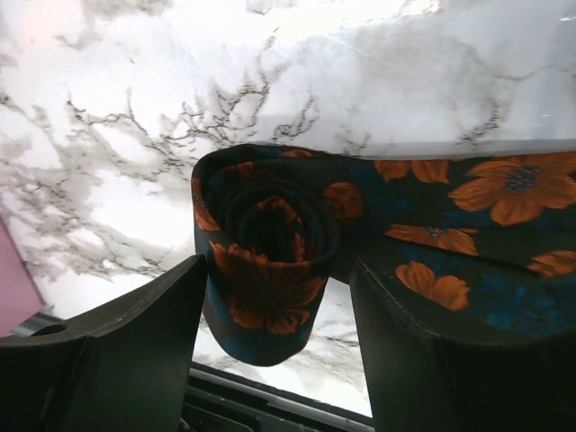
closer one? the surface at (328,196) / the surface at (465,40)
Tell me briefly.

Pretty sure it's the surface at (465,40).

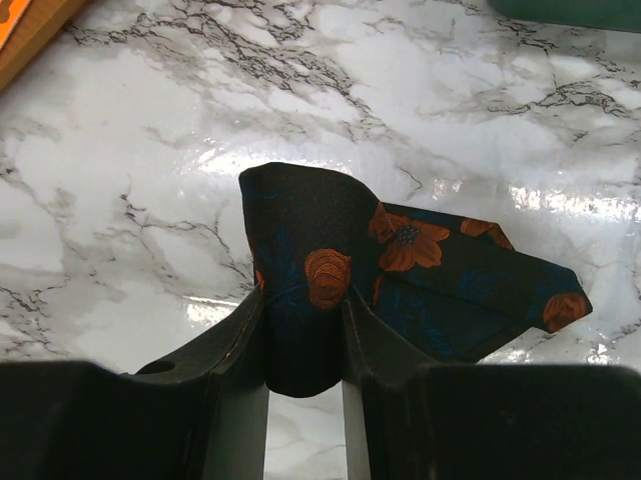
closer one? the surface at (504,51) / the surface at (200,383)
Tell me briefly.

Pretty sure it's the surface at (200,383).

